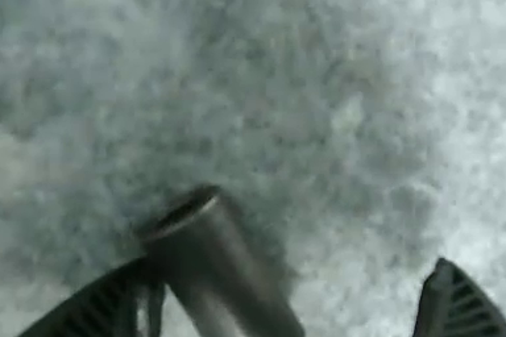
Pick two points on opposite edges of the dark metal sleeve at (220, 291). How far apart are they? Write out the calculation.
Real size ~ 1.6 cm
Endpoints: (189, 313), (265, 262)
Apparent size = sqrt((265 - 189)**2 + (313 - 262)**2) = 92 px
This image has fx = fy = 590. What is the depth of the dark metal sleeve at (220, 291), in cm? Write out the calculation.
Distance = focal length * real size / apparent size = 590 * 1.6 / 92 = 10.3 cm
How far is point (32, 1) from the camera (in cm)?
10.0
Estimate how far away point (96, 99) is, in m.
0.104
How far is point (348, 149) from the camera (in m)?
0.112
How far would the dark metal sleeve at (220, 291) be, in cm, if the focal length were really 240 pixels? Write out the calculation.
Distance = focal length * real size / apparent size = 240 * 1.6 / 92 = 4.2 cm
